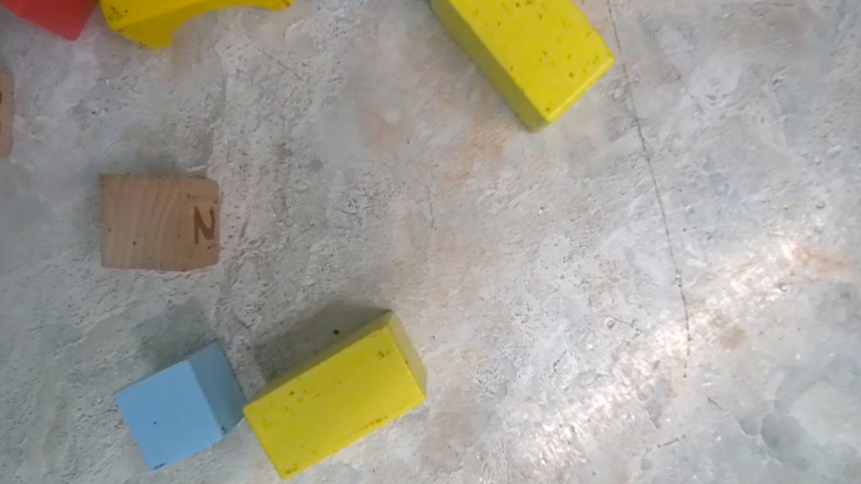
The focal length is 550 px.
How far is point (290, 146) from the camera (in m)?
0.208
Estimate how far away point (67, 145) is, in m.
0.209
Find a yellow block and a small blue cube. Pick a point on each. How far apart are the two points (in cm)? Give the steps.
Yellow block: at (503, 6), depth: about 17.4 cm
Small blue cube: at (183, 407), depth: about 18.9 cm
Offset in the image plane: about 16.4 cm
Depth offset = 18.9 - 17.4 = 1.5 cm
Straight-line distance = sqrt(offset in the image plane^2 + depth offset^2) = sqrt(16.4^2 + 1.5^2) = 16.5 cm
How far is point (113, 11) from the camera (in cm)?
17.6
